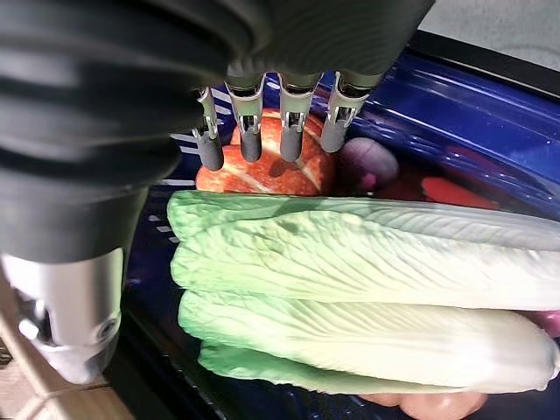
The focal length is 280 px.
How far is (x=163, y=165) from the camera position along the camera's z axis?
0.212 feet

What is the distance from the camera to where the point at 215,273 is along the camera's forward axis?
17.0 cm

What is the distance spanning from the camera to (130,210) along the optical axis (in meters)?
0.072

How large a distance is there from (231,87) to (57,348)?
11.6 centimetres

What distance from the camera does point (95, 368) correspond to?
0.372ft

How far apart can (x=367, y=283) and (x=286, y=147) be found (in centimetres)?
9.2

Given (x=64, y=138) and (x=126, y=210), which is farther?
(x=126, y=210)

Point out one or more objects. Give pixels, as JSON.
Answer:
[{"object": "small purple bulb", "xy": [367, 163]}]

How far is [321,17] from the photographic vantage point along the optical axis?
6.3 cm

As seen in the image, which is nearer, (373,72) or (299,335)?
(373,72)

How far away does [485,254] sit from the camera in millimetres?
145

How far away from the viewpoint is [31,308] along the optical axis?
7.2 cm

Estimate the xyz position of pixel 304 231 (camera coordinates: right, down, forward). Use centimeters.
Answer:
(2.0, 0.5, 15.0)

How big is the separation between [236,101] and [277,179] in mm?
137

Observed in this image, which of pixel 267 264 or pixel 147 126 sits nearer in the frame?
pixel 147 126

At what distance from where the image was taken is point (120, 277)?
9.3cm

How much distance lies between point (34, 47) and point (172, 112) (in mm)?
22

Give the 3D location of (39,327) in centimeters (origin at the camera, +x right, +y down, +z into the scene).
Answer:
(-6.3, 2.9, 7.7)
